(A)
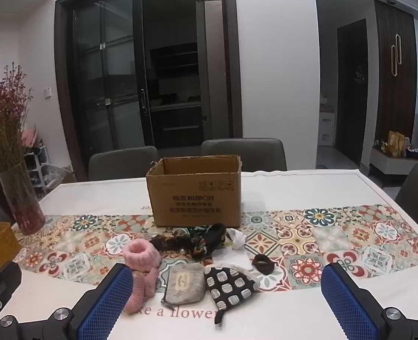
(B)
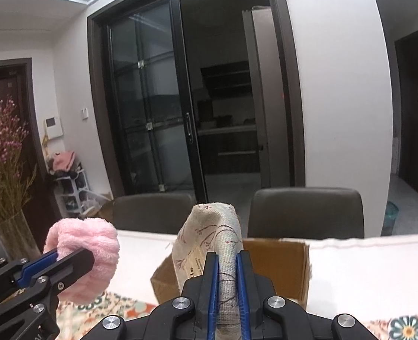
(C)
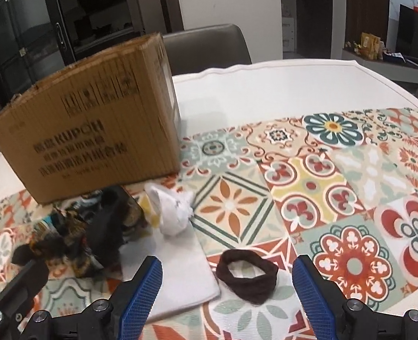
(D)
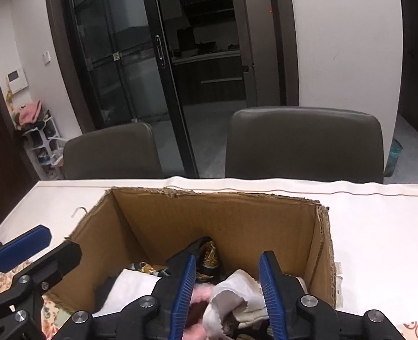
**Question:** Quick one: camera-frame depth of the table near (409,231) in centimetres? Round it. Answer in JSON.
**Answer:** {"estimate_cm": 26}

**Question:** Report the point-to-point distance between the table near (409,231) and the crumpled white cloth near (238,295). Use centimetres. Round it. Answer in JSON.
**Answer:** {"estimate_cm": 33}

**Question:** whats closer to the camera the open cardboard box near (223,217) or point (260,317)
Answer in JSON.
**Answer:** {"estimate": "point (260,317)"}

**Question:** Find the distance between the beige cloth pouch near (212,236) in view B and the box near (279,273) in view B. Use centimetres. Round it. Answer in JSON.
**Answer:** {"estimate_cm": 32}

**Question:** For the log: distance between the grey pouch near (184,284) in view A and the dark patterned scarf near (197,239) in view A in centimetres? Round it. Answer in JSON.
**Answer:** {"estimate_cm": 12}

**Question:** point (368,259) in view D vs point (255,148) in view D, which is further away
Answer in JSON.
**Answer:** {"estimate": "point (255,148) in view D"}

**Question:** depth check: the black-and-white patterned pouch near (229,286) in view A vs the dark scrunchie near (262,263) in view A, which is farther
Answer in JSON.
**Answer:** {"estimate": "dark scrunchie"}

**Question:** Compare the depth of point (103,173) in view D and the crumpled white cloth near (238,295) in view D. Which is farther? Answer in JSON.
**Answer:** {"estimate": "point (103,173) in view D"}

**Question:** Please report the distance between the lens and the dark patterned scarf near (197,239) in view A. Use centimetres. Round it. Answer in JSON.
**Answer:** {"estimate_cm": 49}

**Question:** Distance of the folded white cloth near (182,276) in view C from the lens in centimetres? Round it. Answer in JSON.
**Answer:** {"estimate_cm": 17}

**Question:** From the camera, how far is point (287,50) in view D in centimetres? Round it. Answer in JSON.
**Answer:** {"estimate_cm": 98}

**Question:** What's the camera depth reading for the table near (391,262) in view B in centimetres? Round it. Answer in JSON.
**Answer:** {"estimate_cm": 41}

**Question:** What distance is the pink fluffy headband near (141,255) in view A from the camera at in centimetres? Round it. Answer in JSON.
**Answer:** {"estimate_cm": 44}

